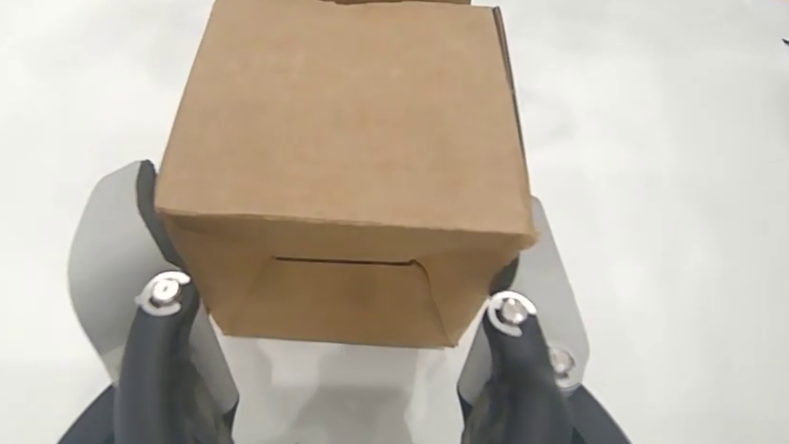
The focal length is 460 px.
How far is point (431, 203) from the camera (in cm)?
9.3
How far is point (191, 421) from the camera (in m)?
0.072
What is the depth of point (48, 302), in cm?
16.0
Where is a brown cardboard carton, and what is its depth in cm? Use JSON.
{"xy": [345, 116], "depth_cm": 10.6}
